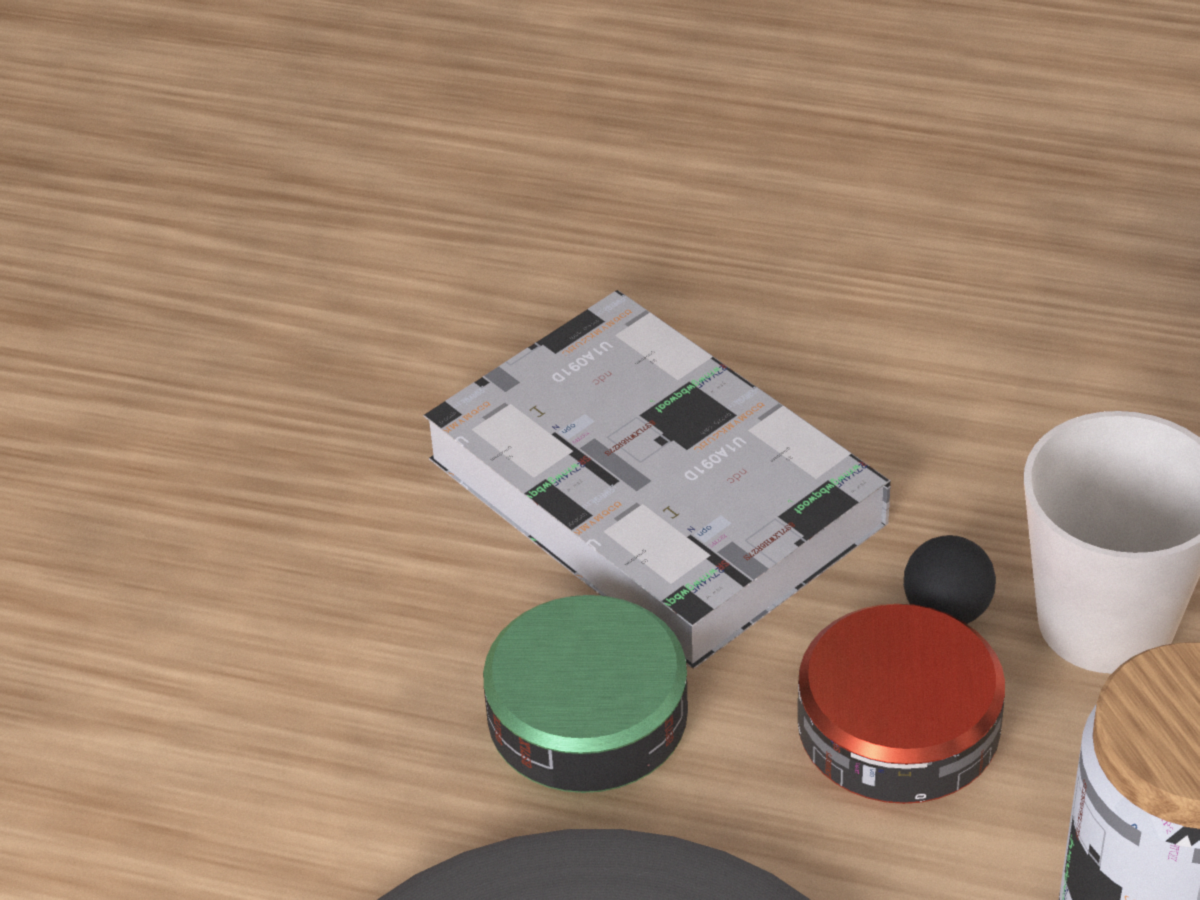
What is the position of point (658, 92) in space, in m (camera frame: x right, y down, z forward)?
(0.032, -0.193, 1.421)

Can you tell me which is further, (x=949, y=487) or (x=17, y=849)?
(x=949, y=487)

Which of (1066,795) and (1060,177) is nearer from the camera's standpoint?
(1066,795)

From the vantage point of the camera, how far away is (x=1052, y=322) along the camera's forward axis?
50.48 inches

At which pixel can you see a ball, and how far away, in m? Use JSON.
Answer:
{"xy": [950, 577], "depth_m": 1.122}

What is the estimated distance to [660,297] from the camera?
1306mm

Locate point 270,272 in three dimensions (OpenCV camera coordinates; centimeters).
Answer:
(-16.6, -9.0, 133.1)

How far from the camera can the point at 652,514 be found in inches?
45.79

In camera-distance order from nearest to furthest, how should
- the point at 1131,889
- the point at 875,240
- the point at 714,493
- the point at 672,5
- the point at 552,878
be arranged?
1. the point at 1131,889
2. the point at 552,878
3. the point at 714,493
4. the point at 875,240
5. the point at 672,5

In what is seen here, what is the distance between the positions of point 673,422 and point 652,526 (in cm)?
6.5

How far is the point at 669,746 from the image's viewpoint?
1.095m

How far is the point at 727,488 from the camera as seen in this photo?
3.846 feet

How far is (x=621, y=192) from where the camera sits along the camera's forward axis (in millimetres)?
1364

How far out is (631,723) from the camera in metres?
1.074

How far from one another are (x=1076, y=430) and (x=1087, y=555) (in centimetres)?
7.1

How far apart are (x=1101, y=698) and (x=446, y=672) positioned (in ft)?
1.053

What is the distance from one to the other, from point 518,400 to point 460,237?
0.157 meters

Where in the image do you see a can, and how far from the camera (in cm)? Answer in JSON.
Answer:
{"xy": [586, 693], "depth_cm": 108.6}

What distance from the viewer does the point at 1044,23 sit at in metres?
1.451
